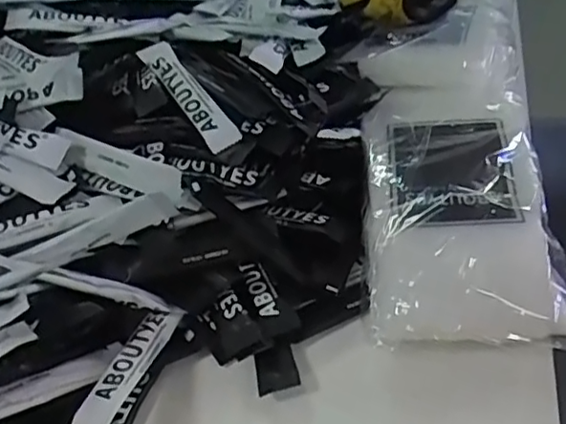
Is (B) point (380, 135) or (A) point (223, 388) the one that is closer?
(A) point (223, 388)

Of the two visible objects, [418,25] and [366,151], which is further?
[418,25]

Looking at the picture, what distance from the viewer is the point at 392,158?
44.5cm

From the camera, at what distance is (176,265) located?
1.402ft

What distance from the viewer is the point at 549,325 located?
36.6 cm

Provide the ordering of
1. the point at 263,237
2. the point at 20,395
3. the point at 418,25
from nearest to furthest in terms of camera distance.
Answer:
the point at 20,395
the point at 263,237
the point at 418,25

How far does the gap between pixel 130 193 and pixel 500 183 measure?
249 millimetres

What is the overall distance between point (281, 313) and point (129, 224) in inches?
4.47

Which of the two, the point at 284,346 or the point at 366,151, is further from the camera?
the point at 366,151

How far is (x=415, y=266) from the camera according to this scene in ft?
1.259

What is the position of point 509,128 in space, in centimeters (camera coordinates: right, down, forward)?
(16.6, -6.2, 45.1)

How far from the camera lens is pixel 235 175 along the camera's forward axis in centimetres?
44.3

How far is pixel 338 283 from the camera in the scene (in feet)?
1.361

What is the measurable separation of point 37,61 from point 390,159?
0.255 m

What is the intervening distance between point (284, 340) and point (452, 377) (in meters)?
0.105

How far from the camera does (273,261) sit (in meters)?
0.421

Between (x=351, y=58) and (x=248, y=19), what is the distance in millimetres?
92

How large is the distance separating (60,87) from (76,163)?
0.059 m

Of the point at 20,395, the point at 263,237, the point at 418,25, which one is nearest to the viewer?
the point at 20,395

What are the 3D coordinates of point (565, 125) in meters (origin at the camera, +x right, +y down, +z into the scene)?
(0.311, -0.095, 0.672)

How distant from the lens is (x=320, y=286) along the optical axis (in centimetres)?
41.4

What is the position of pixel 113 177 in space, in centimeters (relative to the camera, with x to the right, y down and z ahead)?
(-11.5, -2.4, 42.9)

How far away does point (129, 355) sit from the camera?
383mm
